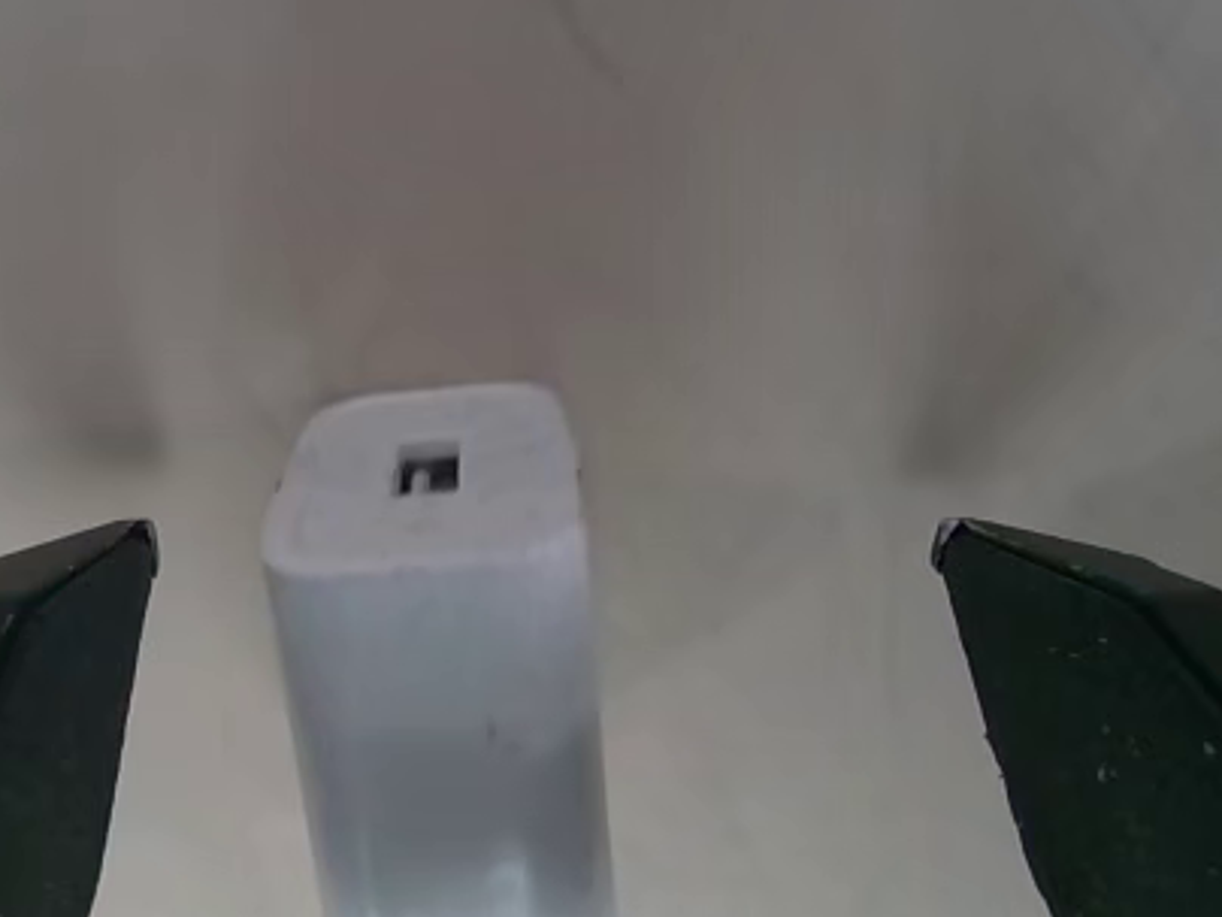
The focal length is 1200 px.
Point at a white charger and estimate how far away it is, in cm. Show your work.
Pixel: (449, 761)
Opposite edges: (299, 766), (601, 721)
Size in pixels = sqrt((601 - 299)**2 + (766 - 721)**2) = 305 px
Actual size ~ 2.5 cm
Depth = focal length * actual size / size in pixels = 1200 * 2.5 / 305 = 9.8 cm
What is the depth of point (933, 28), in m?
0.10
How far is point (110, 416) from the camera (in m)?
0.12
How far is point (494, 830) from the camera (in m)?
0.10
